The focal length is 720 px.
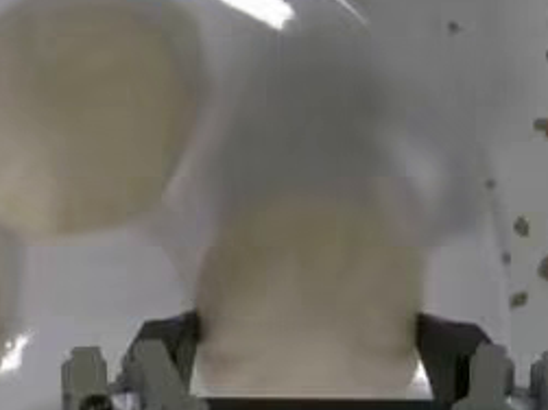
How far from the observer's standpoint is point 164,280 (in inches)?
11.09

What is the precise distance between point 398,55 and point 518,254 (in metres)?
0.105

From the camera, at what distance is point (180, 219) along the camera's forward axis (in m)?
0.284

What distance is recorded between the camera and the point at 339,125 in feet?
0.951

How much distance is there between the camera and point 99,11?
27.4cm

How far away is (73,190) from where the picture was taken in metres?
0.265

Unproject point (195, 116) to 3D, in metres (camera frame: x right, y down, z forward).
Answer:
(-0.031, -0.035, 0.282)

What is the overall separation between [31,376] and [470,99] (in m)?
0.217

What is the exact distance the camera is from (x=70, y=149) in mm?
261

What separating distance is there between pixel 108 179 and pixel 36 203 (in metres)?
0.031

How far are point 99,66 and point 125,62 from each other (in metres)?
0.010

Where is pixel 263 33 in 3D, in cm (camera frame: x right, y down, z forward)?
(-0.5, -6.9, 28.5)

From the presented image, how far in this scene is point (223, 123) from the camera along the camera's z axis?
283mm

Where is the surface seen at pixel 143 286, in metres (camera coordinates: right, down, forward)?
(-0.051, 0.032, 0.281)

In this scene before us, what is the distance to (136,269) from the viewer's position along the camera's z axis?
280 mm

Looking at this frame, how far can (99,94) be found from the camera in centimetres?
26.7

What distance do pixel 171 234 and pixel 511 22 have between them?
0.180 meters
